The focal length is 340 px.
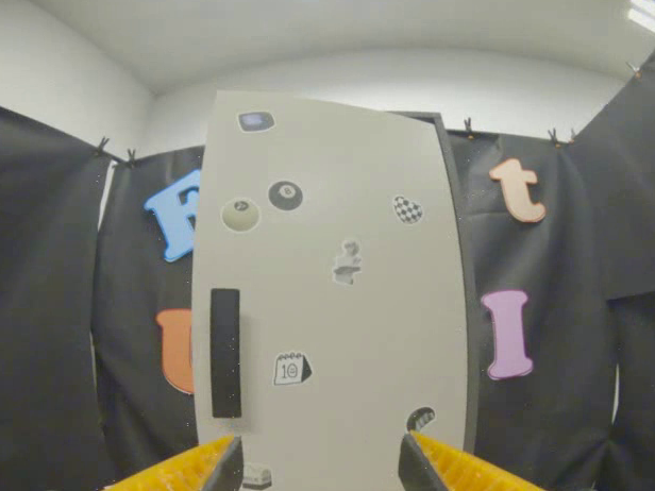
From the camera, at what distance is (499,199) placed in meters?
0.931

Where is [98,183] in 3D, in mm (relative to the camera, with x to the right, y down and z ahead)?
(-860, -320, 1081)

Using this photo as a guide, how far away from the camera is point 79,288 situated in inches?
36.50

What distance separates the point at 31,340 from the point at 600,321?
170.2cm

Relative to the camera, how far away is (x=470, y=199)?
37.42 inches

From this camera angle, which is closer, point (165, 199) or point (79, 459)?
point (79, 459)

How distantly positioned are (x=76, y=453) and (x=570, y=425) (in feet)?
5.037

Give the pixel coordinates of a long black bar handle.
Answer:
[227,353]

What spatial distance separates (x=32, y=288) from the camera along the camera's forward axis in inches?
29.82

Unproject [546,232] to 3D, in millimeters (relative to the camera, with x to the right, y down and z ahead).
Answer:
(639, -76, 859)

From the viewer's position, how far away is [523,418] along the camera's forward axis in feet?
2.247

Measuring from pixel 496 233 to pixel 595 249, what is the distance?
35.0cm

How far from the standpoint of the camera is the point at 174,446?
2.610 feet

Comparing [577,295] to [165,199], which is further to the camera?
[165,199]

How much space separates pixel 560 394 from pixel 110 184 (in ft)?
5.816

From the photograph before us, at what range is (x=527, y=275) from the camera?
0.825 meters

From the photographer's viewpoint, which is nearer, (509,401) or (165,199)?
(509,401)

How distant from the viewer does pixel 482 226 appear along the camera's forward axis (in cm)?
90.8
